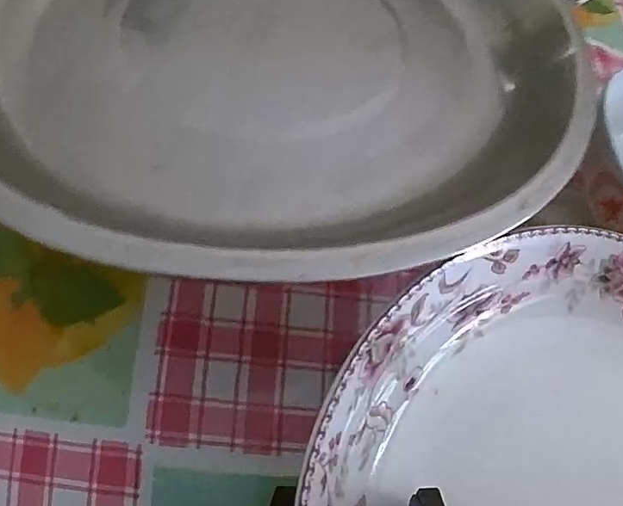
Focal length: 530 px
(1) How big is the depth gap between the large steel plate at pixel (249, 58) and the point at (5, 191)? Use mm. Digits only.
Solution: 72
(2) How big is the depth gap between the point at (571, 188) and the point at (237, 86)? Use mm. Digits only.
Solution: 46
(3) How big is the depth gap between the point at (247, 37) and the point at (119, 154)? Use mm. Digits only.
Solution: 31
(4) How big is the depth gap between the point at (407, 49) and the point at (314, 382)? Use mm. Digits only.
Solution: 28
